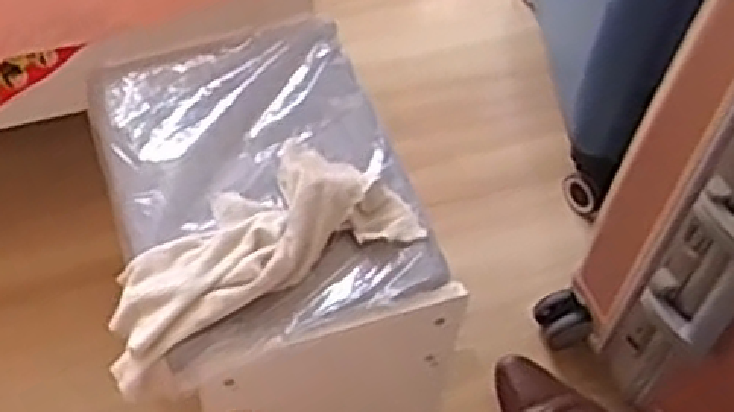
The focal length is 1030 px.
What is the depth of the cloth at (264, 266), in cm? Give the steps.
Edges: (110, 371), (409, 204)
Physical size ≈ 27.4 cm
Size in pixels = √((409 − 110)² + (371 − 204)²) = 342 px
Distance = focal length × physical size ÷ size in pixels = 1030 × 27.4 ÷ 342 = 82.5 cm
